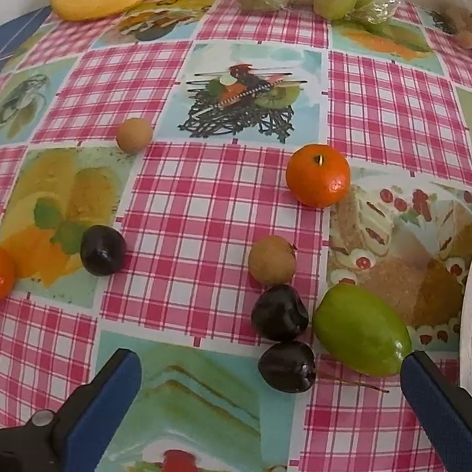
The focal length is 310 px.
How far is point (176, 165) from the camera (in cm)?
19.6
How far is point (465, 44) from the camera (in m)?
0.257
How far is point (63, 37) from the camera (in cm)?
25.8
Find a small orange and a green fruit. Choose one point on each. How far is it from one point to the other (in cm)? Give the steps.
Small orange: pixel (317, 173), depth ≈ 16.4 cm
Green fruit: pixel (354, 325), depth ≈ 13.8 cm
Offset across the image ≈ 7.8 cm
Depth offset = 16.4 - 13.8 = 2.6 cm
Straight-line distance = √(offset across the image² + depth offset²) = √(7.8² + 2.6²) = 8.2 cm
